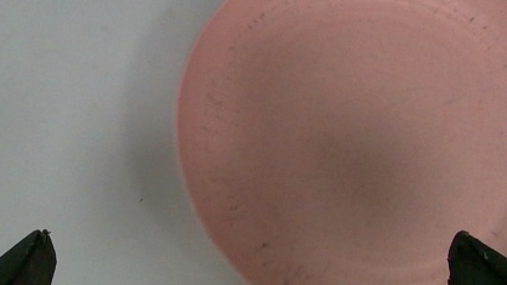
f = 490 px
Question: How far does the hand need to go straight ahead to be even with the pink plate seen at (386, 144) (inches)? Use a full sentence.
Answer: The approach-axis offset between the TCP and the pink plate seen at (386, 144) is 6.0 in.

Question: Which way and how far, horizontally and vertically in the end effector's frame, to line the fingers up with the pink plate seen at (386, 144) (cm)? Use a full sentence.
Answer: To line the gripper up with the pink plate seen at (386, 144) in its own frame, it should move 9.8 cm to the right and 7.2 cm down.

